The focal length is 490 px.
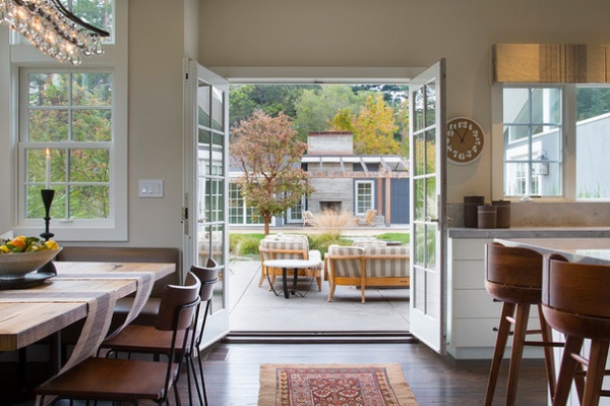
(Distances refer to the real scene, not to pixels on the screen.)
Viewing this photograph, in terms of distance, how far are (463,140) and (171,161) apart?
2.43m

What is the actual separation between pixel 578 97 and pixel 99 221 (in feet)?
14.0

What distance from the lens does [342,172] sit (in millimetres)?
15555

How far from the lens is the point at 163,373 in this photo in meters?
1.94

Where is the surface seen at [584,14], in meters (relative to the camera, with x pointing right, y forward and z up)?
(2.43, 4.27, 1.64)

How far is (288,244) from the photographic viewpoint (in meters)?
7.12

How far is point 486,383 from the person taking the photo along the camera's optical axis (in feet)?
10.8

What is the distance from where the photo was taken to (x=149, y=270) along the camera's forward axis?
2650 millimetres

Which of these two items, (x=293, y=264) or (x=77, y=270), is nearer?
(x=77, y=270)

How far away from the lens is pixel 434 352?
3.92 metres

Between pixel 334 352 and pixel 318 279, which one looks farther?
pixel 318 279

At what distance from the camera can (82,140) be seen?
3922 mm

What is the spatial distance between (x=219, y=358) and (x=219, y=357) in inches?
0.9

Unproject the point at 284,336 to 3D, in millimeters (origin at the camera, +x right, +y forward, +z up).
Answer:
(-185, 4352, -1181)

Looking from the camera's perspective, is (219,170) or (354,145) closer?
(219,170)

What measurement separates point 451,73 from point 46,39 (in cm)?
312

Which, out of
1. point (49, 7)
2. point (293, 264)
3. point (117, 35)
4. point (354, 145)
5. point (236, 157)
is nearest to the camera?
point (49, 7)

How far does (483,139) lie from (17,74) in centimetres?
386

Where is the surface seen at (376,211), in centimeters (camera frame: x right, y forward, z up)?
(224, 1534, -25)

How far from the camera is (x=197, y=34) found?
4.23 m

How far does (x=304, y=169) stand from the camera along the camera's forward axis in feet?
51.6

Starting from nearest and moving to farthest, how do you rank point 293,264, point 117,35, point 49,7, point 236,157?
point 49,7 → point 117,35 → point 293,264 → point 236,157

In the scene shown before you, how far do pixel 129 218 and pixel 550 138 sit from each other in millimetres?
3654
